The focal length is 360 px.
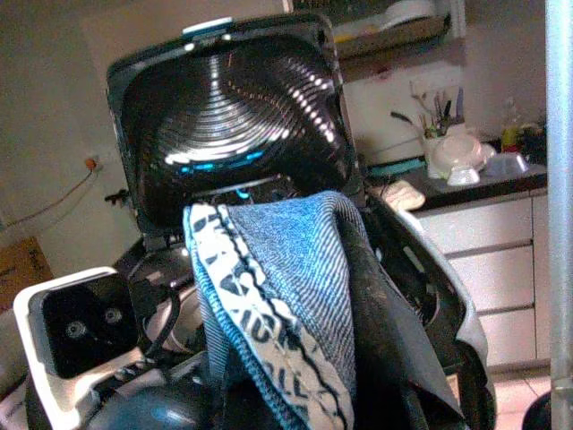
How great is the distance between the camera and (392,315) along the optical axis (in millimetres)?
66

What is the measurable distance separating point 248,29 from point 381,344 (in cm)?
77.3

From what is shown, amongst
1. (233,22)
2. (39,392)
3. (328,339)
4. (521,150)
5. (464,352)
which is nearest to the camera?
(328,339)

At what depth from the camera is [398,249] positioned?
594mm

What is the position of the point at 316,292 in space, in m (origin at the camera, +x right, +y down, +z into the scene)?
(0.005, 0.014, 0.063)

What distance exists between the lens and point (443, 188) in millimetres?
1218

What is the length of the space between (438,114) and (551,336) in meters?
1.340

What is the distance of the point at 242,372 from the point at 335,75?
0.746 metres

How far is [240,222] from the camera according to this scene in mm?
69

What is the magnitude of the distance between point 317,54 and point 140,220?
0.530m

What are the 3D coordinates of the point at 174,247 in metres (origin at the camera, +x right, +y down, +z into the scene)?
(-0.265, 0.089, 0.855)

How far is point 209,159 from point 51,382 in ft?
2.040

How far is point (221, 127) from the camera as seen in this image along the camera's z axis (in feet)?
2.427

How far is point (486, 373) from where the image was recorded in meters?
0.415

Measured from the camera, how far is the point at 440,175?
131.4 cm

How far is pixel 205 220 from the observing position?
69 mm

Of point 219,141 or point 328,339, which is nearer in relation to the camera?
point 328,339

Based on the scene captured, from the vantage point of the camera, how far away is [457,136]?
130.7 cm

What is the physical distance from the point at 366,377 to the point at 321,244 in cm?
2.5

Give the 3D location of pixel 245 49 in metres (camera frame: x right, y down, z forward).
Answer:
(-0.082, -0.322, 0.728)

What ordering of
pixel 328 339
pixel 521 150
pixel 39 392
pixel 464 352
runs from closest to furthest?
pixel 328 339
pixel 39 392
pixel 464 352
pixel 521 150

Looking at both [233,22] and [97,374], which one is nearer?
[97,374]

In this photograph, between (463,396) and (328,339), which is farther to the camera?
(463,396)
